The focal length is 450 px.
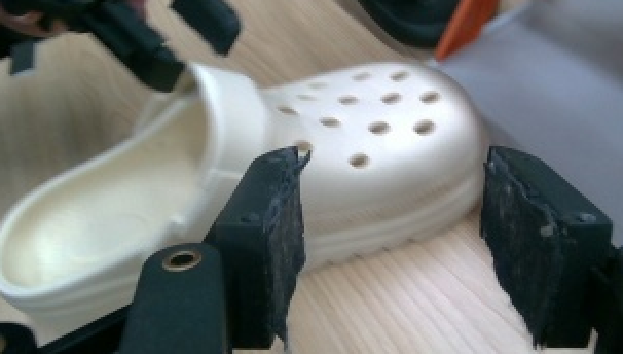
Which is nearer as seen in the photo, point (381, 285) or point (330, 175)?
point (330, 175)

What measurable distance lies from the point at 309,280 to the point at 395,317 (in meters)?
0.050

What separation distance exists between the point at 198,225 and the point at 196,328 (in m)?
0.129

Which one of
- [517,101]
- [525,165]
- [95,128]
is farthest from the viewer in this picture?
[95,128]

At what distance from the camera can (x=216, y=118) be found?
0.571 feet

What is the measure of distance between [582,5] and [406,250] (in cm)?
24.0

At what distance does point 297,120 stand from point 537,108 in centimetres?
16.2

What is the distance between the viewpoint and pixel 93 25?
19.4 cm

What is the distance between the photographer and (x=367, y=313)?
228 mm

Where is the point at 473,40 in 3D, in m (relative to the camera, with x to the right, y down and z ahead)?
(0.118, -0.099, 0.310)

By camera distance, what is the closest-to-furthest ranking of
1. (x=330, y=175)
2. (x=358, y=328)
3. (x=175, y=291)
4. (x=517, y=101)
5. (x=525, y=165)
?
1. (x=175, y=291)
2. (x=525, y=165)
3. (x=330, y=175)
4. (x=358, y=328)
5. (x=517, y=101)

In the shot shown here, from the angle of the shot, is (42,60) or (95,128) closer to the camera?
(95,128)

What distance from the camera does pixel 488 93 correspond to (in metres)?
0.283

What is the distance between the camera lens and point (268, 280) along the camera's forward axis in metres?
0.075

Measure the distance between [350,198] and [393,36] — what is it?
18.2 cm

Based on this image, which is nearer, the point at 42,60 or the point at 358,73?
the point at 358,73

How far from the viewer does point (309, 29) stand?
0.372 metres

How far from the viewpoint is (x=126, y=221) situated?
0.785 feet

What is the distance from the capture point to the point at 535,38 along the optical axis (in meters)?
0.302

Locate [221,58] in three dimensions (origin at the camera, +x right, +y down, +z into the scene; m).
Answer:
(-0.073, -0.097, 0.372)

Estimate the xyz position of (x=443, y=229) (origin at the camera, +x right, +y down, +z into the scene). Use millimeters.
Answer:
(74, 29, 244)

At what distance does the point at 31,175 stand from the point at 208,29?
0.195 meters

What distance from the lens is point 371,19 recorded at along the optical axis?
14.36 inches
